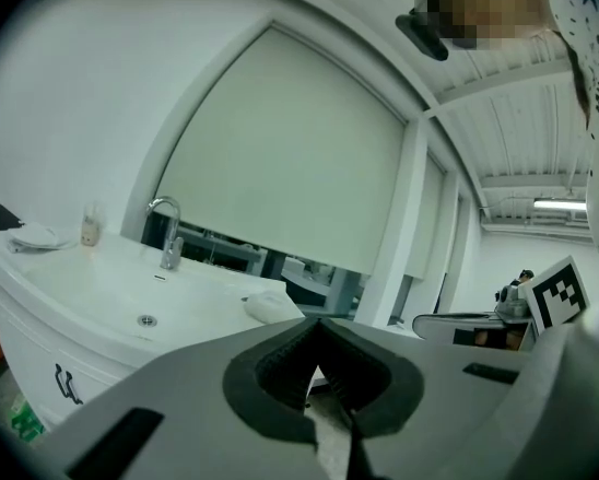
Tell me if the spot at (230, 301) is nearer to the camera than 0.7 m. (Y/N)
Y

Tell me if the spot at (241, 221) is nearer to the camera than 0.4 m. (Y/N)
N

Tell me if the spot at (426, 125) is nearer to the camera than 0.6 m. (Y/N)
N

